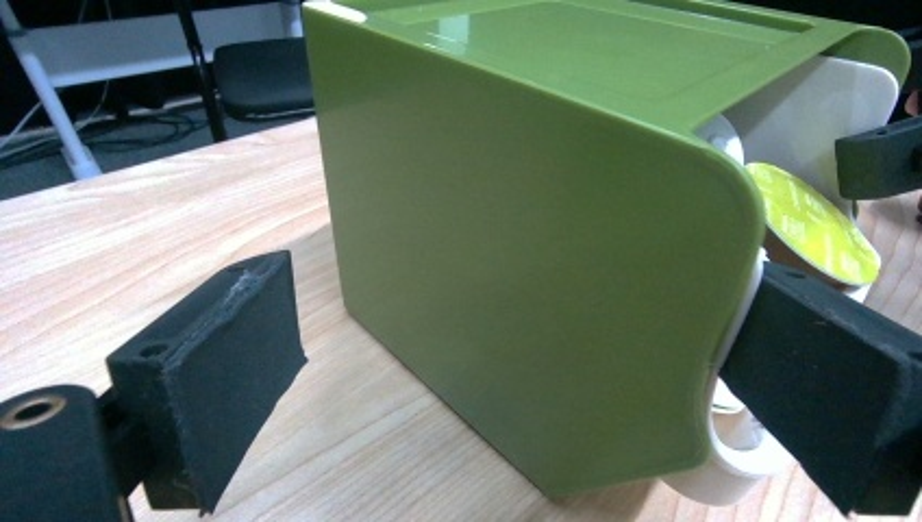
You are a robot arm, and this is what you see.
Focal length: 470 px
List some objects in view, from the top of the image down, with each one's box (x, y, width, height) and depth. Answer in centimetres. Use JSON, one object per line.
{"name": "black chair", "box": [174, 0, 139, 141], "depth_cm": 91.5}
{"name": "green plastic storage box", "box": [304, 0, 605, 496], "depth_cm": 10.8}

